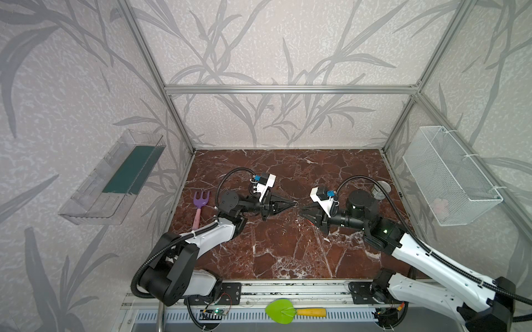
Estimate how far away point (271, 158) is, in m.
1.192
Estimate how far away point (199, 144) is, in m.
1.255
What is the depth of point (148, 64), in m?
0.855
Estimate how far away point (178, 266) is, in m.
0.432
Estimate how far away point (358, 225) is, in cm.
57.0
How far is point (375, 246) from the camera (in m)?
0.526
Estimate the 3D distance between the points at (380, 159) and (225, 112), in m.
0.921
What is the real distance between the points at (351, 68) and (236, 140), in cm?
72.5
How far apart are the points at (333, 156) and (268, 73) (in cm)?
58.7
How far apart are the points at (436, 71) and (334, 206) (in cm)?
80.6
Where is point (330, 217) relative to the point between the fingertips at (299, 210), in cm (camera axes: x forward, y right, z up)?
-7.6, 8.0, -0.3
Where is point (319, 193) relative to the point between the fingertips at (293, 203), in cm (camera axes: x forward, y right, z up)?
-9.6, 6.4, 4.6
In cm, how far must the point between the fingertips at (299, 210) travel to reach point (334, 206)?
13.4
